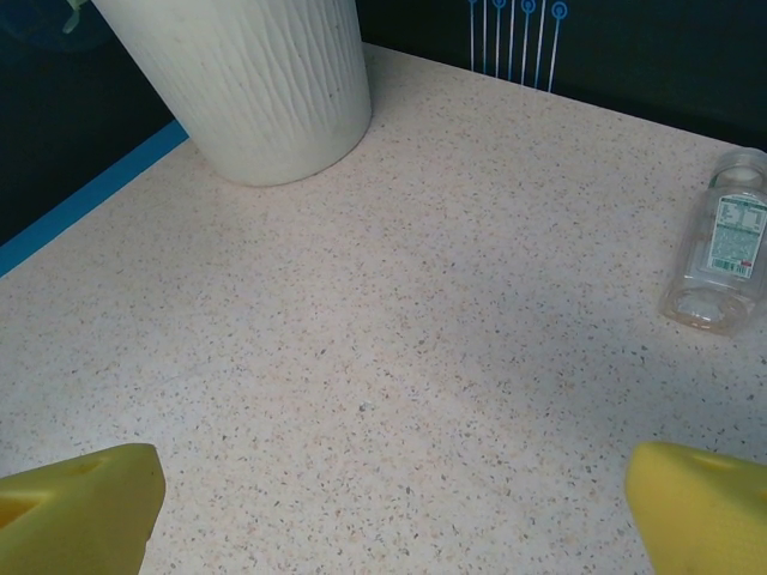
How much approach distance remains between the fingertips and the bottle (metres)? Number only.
0.218

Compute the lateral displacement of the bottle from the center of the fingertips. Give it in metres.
right 0.223

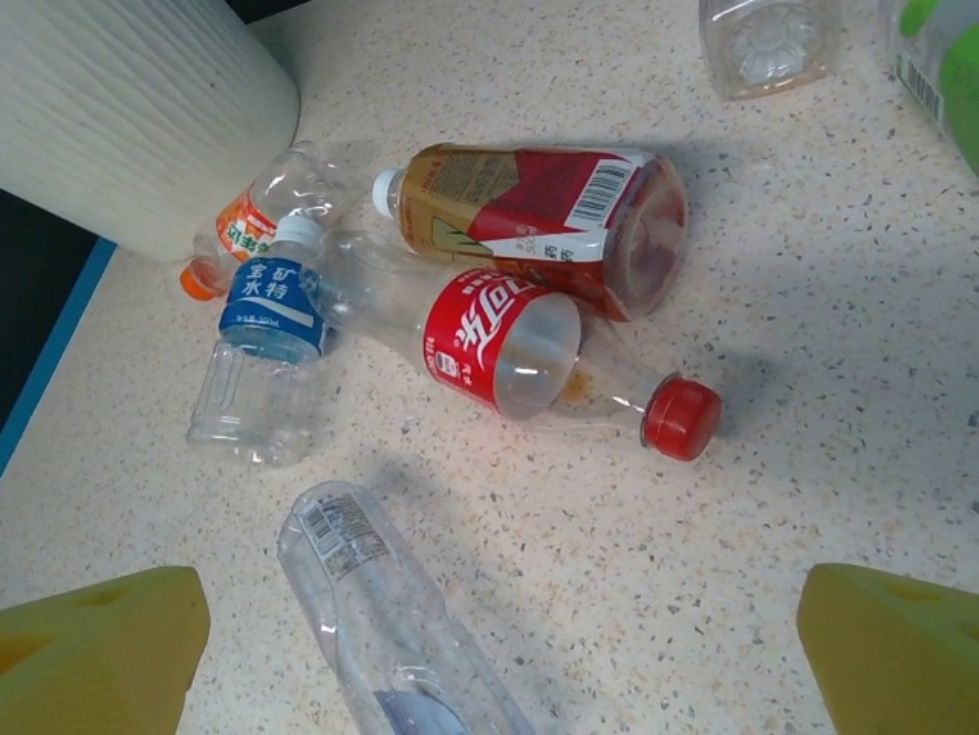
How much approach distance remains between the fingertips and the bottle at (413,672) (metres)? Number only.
0.095

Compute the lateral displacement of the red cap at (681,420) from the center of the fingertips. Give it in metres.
right 0.067

